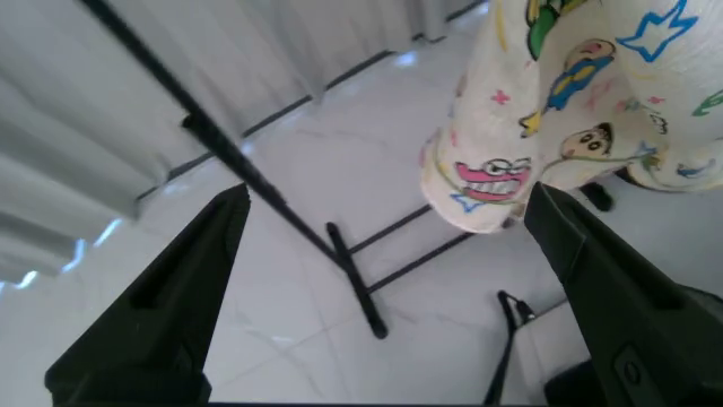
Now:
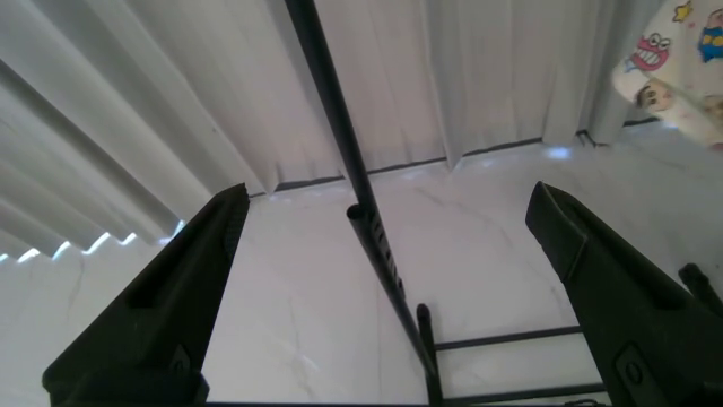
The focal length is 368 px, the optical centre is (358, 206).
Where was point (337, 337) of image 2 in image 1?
[266, 280]
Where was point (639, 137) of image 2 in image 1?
[463, 25]
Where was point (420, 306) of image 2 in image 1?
[328, 225]
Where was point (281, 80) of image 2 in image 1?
[120, 63]
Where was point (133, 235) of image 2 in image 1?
[33, 273]
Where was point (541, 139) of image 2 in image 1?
[388, 50]
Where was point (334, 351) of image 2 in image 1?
[267, 292]
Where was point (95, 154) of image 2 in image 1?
out of view
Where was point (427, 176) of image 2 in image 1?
[302, 117]
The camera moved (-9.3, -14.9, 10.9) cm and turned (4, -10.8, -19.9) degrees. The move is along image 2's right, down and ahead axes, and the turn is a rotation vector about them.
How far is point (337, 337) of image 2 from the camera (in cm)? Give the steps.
Same point in image 1: (266, 280)
Lens distortion: small
With the camera's turn undone = (266, 280) rotated by (-4, 10.8, 19.9) degrees = (312, 280)
Disparity in y = 280 - 337 = -57 px
Pixels from centre = 280 - 206 = 74 px
Depth = (focal length * move down - pixels from centre * move ahead) / disparity = (368 * (-14.9) - 74 * 10.9) / (-57) = (-5483.2 - 806.6) / (-57) = -6289.8 / (-57) = 110.3 cm
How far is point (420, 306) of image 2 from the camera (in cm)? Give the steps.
Same point in image 1: (328, 225)
Lens distortion: small
With the camera's turn undone = (328, 225) rotated by (-4, 10.8, 19.9) degrees = (387, 251)
Disparity in y = 251 - 306 = -55 px
Pixels from centre = 251 - 206 = 45 px
Depth = (focal length * move down - pixels from centre * move ahead) / disparity = (368 * (-14.9) - 45 * 10.9) / (-55) = (-5483.2 - 490.5) / (-55) = -5973.7 / (-55) = 108.6 cm
